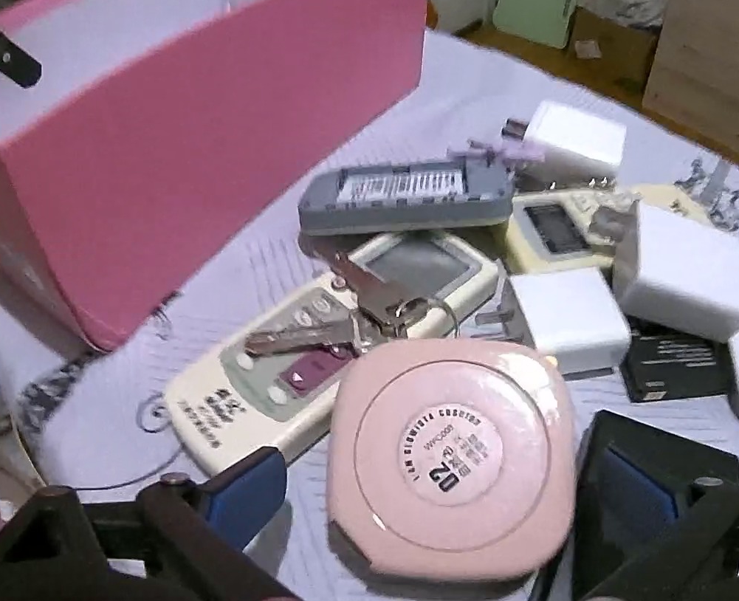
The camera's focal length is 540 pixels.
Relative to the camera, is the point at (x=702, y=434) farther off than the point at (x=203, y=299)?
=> no
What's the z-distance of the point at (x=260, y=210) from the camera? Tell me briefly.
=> Around 0.273 meters.
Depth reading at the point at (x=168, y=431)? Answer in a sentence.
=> The camera is 0.194 meters from the point at (x=168, y=431).
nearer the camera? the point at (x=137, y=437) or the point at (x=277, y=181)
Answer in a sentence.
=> The point at (x=137, y=437) sits closer.
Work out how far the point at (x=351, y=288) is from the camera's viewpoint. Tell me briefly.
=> Maybe 0.216 meters.
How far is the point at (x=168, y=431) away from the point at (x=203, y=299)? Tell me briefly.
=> About 0.066 meters apart.
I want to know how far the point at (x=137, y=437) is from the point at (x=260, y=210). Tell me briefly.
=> 0.129 meters or so.
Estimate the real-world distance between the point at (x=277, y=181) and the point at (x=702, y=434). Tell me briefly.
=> Around 0.230 meters, point to point.
